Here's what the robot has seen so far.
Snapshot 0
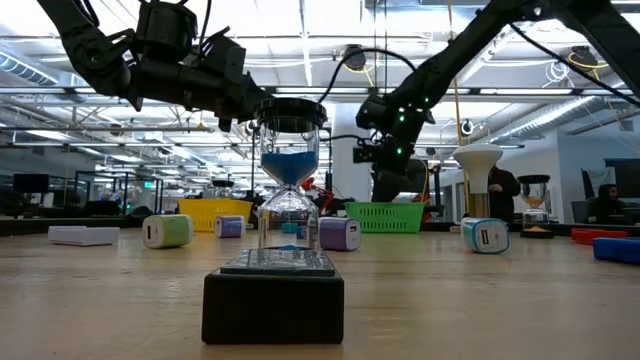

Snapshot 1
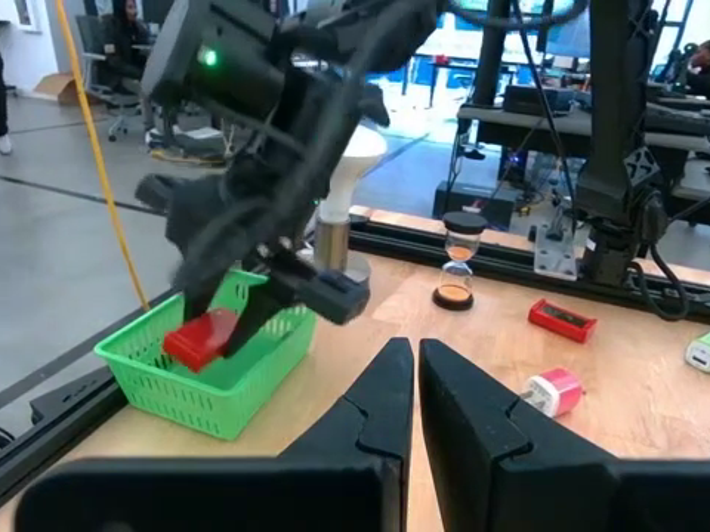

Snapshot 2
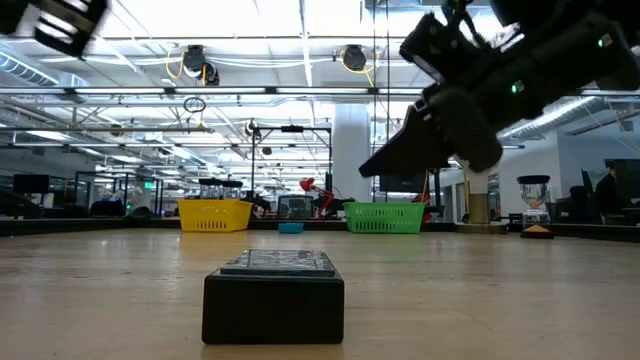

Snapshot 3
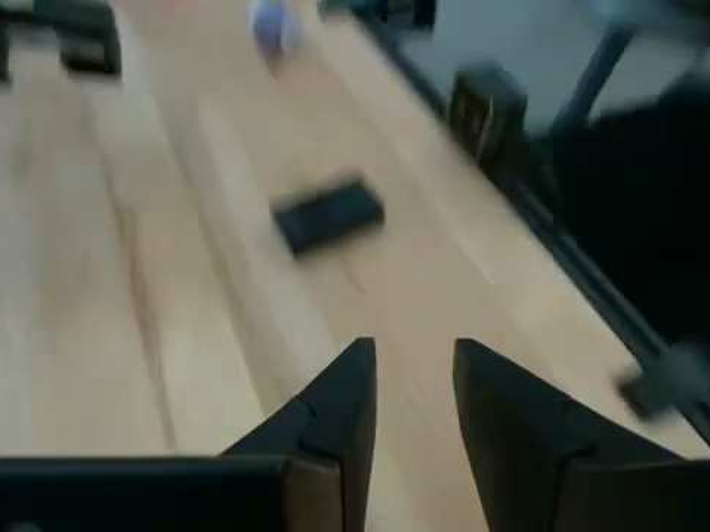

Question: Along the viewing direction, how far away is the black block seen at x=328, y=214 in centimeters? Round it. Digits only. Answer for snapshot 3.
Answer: 28

